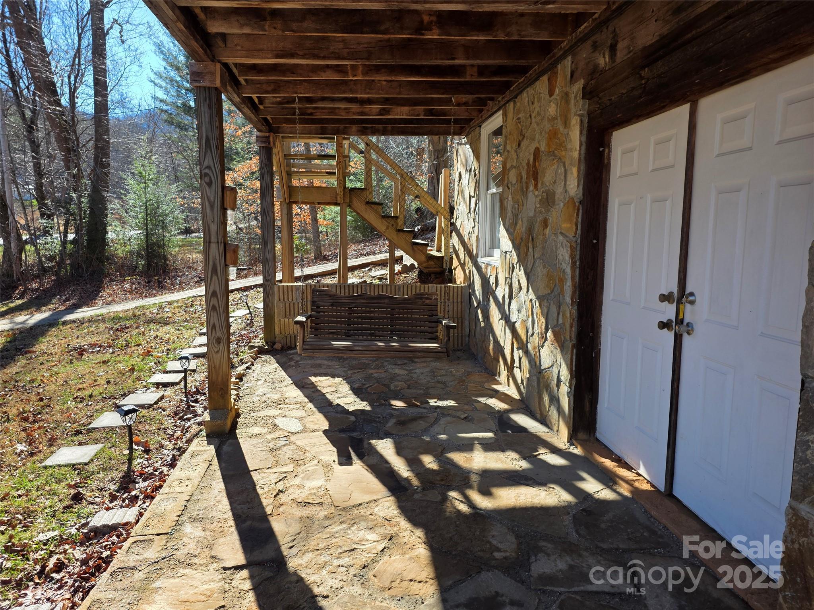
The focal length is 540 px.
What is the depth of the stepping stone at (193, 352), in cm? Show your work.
Endpoints: (179, 353), (207, 350)
Physical span ≈ 32.9 cm
Apparent span = √((207 − 179)² + (353 − 350)²) = 28 px
Distance = focal length × physical span ÷ apparent span = 540 × 32.9 ÷ 28 = 634.5 cm
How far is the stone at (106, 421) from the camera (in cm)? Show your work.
Endpoints: (88, 427), (124, 424)
Physical span ≈ 30.6 cm
Apparent span = √((124 − 88)² + (427 − 424)²) = 36 px
Distance = focal length × physical span ÷ apparent span = 540 × 30.6 ÷ 36 = 459.0 cm
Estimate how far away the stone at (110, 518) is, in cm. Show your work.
Endpoints: (89, 523), (136, 518)
Physical span ≈ 26.4 cm
Apparent span = √((136 − 89)² + (523 − 518)²) = 47 px
Distance = focal length × physical span ÷ apparent span = 540 × 26.4 ÷ 47 = 303.3 cm
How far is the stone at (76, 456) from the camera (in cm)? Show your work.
Endpoints: (40, 465), (103, 444)
Physical span ≈ 47.8 cm
Apparent span = √((103 − 40)² + (465 − 444)²) = 66 px
Distance = focal length × physical span ÷ apparent span = 540 × 47.8 ÷ 66 = 391.1 cm
